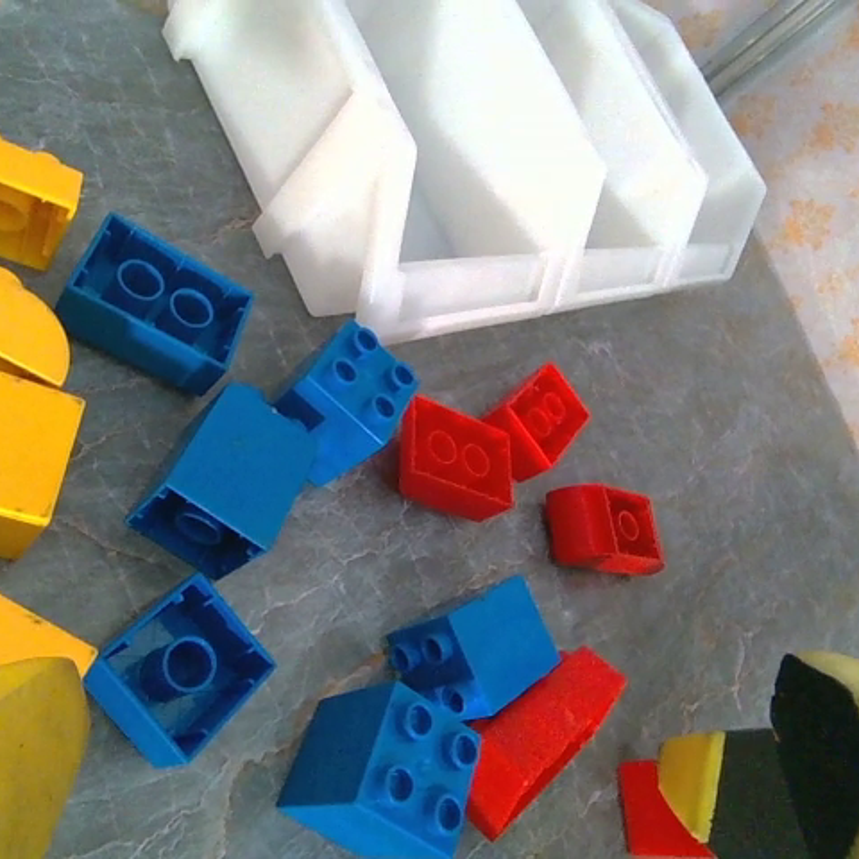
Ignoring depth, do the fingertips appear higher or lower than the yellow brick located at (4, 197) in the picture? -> Lower
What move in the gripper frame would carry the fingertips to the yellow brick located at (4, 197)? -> Left: 4.3 inches, up: 1.9 inches, forward: 4.7 inches
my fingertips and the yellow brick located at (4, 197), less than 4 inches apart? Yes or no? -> No
